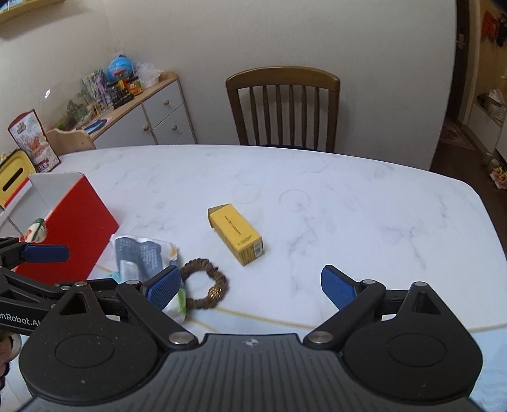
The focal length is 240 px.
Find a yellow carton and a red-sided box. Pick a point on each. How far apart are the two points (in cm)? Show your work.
Yellow carton: at (236, 234), depth ≈ 25.8 cm
Red-sided box: at (74, 228), depth ≈ 25.5 cm
Difference in the image plane ≈ 22.2 cm
Depth difference = 25.8 − 25.5 = 0.3 cm
Distance = √(difference in the image plane² + depth difference²) = √(22.2² + 0.3²) = 22.2 cm
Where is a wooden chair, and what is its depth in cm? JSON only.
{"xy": [284, 108], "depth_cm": 92.7}
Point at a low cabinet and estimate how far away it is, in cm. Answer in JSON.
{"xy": [149, 117], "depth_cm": 85.8}
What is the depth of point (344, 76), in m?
0.813
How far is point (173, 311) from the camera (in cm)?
20.3
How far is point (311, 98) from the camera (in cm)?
85.2
